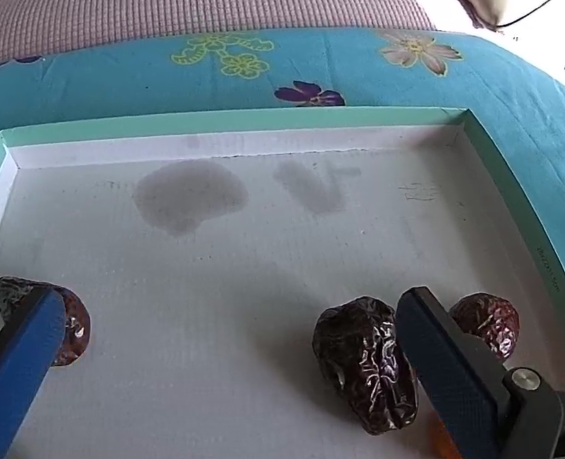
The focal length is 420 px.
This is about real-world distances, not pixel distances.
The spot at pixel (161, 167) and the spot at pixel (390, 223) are 13.3 cm apart.
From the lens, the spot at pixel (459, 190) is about 24.4 cm away.
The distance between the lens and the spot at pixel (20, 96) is 26.5 cm.
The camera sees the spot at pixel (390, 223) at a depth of 22.5 cm.
